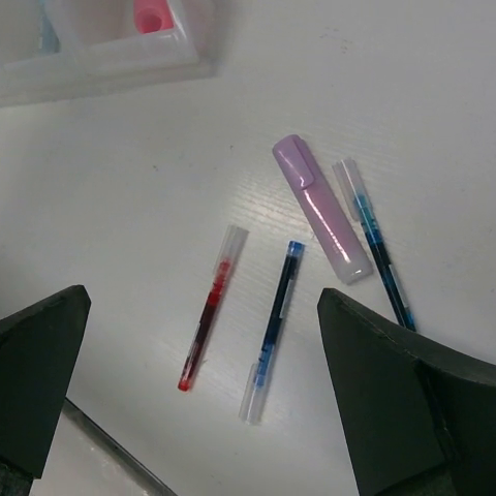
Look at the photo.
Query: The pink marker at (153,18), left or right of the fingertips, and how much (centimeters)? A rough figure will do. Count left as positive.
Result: 5
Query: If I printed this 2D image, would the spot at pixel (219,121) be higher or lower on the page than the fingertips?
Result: higher
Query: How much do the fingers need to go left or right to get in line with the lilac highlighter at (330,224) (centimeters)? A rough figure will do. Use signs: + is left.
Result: -8
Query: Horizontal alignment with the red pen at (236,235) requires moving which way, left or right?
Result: right
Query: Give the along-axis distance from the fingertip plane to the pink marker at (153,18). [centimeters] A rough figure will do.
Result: 29
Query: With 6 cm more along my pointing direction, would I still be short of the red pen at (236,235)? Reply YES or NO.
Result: YES
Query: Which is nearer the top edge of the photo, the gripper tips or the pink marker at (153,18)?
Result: the pink marker at (153,18)
